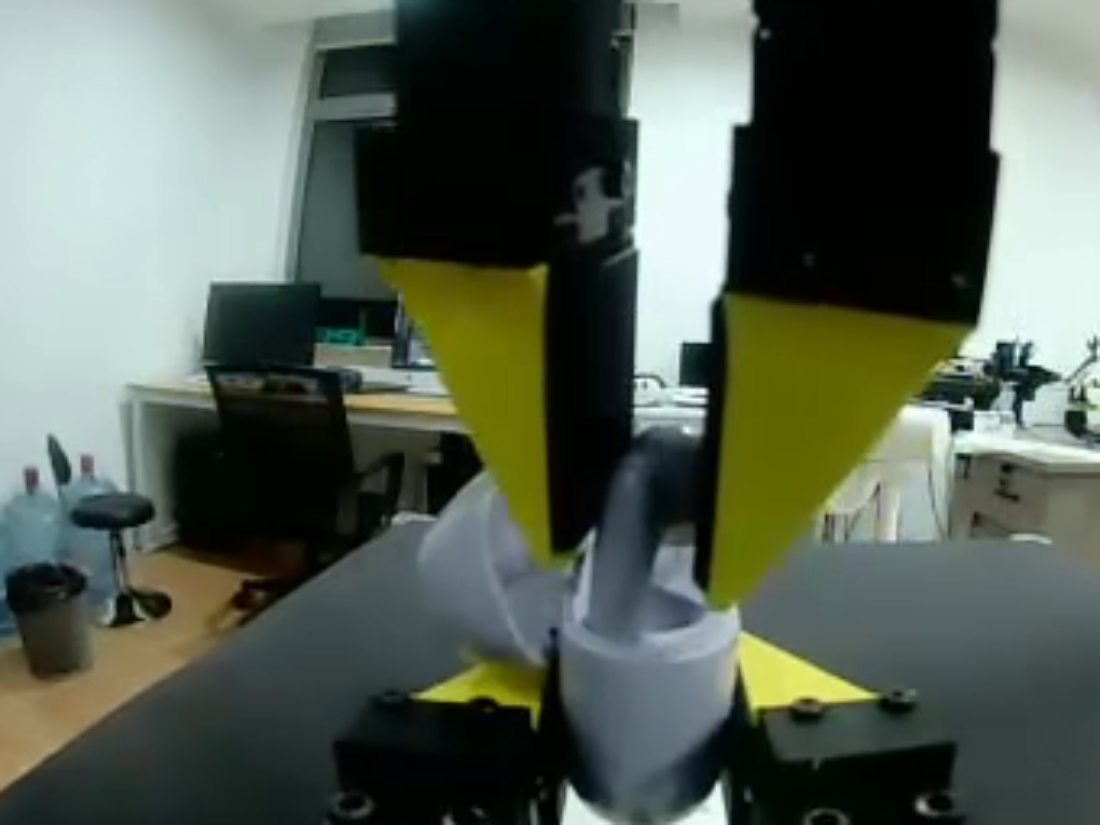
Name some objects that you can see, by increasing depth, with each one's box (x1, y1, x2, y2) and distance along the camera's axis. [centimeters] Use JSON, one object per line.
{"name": "black stool", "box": [71, 492, 171, 628], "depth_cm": 158.7}
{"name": "black office chair", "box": [207, 366, 404, 615], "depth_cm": 168.0}
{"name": "black computer monitor", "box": [204, 281, 320, 369], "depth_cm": 241.8}
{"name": "black computer monitor", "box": [317, 291, 398, 346], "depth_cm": 299.4}

